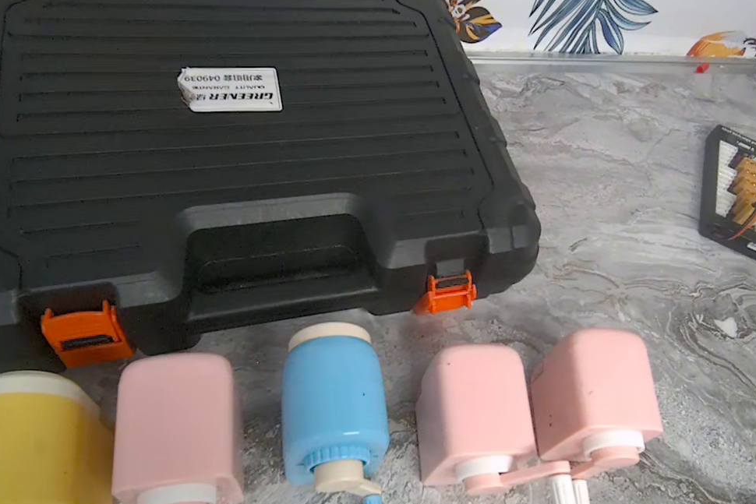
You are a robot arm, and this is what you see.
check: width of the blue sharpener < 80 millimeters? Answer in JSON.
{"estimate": true}
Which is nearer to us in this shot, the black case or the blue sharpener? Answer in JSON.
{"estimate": "blue sharpener"}
